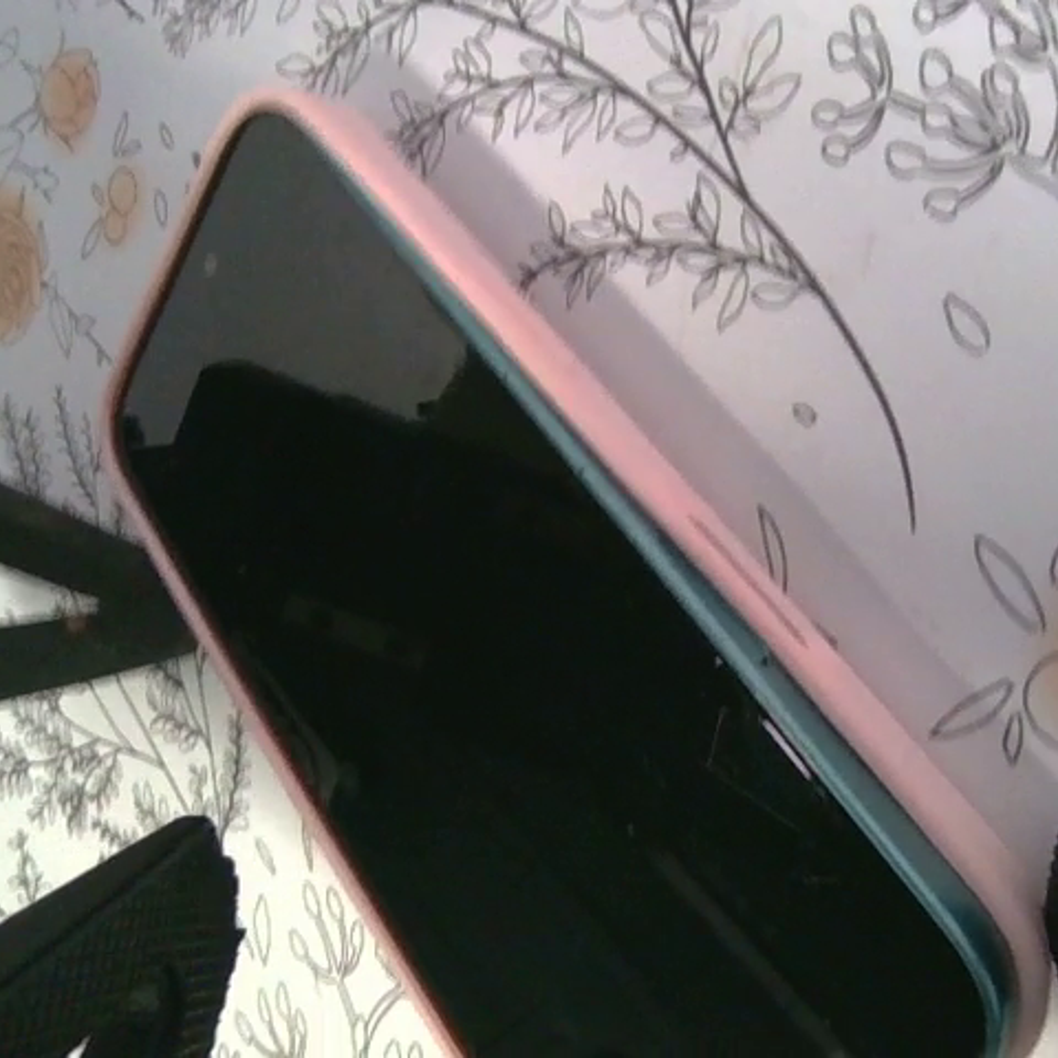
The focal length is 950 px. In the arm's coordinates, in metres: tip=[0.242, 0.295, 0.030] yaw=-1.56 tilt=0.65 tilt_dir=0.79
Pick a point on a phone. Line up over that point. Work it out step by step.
Phone: pixel (668, 865)
Where the gripper would land: (690, 847)
Gap right in the image ≈ -0.003 m
Gap up in the image ≈ -0.003 m
Image right, in the arm's axes = (cos(yaw), sin(yaw)) = (cos(-1.56), sin(-1.56)) = (0.011, -1.000)
Image up, in the arm's axes = (-sin(yaw), cos(yaw)) = (1.000, 0.011)
Move = gap right × image right + gap up × image up = -0.003 × (0.011, -1.000) + (-0.003) × (1.000, 0.011) = (-0.003, 0.003) m
New position = tip + move = (0.242, 0.295) + (-0.003, 0.003) = (0.239, 0.298) m
Length of the move = √((-0.003)² + 0.003²) = 0.004 m
Lined up to begin with (within 0.02 m)? 0.004 < 0.02, so yes
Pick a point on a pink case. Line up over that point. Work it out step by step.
Pink case: pixel (336, 126)
Where the gripper would land: (690, 847)
Gap right in the image ≈ -0.051 m
Gap up in the image ≈ 0.090 m
Image right, in the arm's axes = (cos(yaw), sin(yaw)) = (cos(-1.56), sin(-1.56)) = (0.011, -1.000)
Image up, in the arm's axes = (-sin(yaw), cos(yaw)) = (1.000, 0.011)
Move = gap right × image right + gap up × image up = -0.051 × (0.011, -1.000) + 0.090 × (1.000, 0.011) = (0.089, 0.052) m
New position = tip + move = (0.242, 0.295) + (0.089, 0.052) = (0.331, 0.347) m
Length of the move = √(0.089² + 0.052²) = 0.103 m
Lined up to begin with (within 0.02 m)? 0.103 ≥ 0.02, so no
